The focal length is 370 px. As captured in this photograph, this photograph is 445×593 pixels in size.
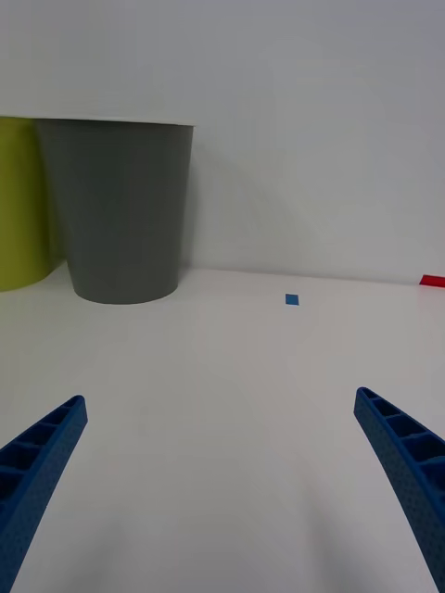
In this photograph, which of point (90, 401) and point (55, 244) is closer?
point (90, 401)

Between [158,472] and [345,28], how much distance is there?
0.569 m

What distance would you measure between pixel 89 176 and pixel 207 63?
25.3cm

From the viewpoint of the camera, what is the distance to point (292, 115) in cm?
52.9

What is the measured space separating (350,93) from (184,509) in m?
0.551

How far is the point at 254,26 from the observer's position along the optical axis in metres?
0.483

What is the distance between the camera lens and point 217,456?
269mm

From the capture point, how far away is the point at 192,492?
24.0 cm

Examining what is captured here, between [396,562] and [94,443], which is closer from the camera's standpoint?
[396,562]

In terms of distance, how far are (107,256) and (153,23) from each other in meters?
0.327

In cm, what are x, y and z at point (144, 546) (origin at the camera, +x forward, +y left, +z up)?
(20.6, 4.3, -14.1)

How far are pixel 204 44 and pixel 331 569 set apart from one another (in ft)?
1.934

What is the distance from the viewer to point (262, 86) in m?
0.515

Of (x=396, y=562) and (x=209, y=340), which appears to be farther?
(x=209, y=340)

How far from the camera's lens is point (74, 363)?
1.202ft

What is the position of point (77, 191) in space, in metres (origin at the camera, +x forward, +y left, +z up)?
(0.419, 0.163, 0.125)

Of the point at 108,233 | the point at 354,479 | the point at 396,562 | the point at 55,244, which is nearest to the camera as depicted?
the point at 396,562

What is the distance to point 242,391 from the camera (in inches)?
13.38

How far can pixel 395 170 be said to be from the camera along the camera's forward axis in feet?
1.813

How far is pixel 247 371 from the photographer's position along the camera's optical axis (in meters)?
0.371

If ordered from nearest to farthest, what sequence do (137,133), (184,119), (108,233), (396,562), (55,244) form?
(396,562) < (137,133) < (108,233) < (184,119) < (55,244)

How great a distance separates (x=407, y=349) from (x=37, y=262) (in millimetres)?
524

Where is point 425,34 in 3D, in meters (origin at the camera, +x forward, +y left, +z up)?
(0.472, -0.271, 0.347)
